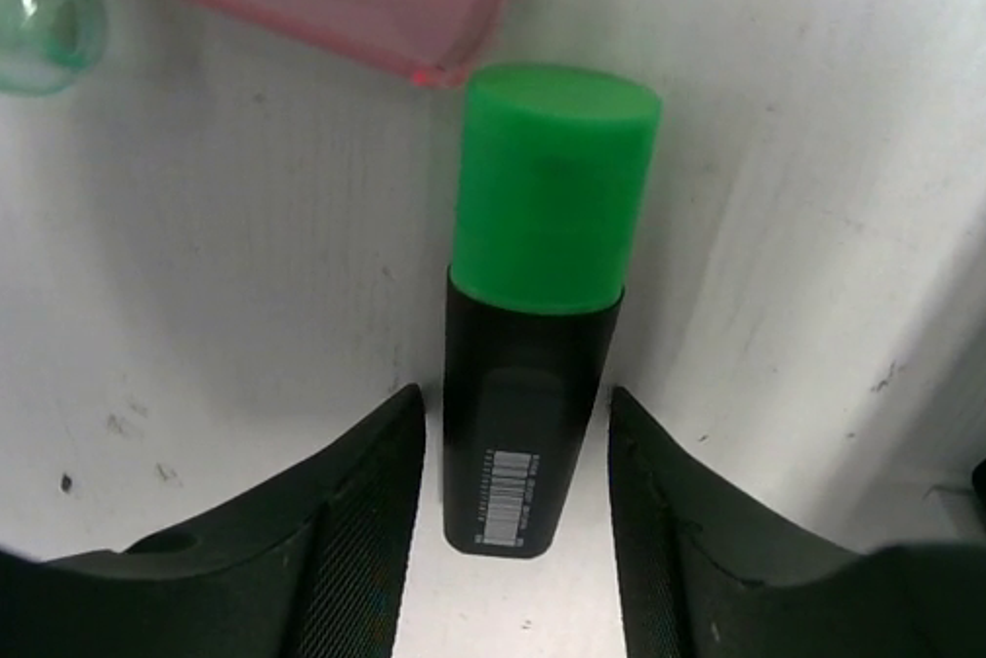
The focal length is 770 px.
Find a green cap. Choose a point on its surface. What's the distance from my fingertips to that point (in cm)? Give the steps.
Where the fingertips would meet: at (514, 401), depth ≈ 14.9 cm
Green cap: at (557, 137), depth ≈ 9.5 cm
Ahead = object depth - fingertip depth = 9.5 - 14.9 = -5.4 cm
Right of the fingertips ≈ 0.8 cm
Down from the fingertips ≈ -3.9 cm
Total distance = √(ahead² + right² + down²) = √((-5.4)² + 0.8² + (-3.9)²) = 6.7 cm
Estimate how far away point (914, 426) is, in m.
0.150
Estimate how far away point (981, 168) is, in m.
0.114
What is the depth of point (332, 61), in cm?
10.7
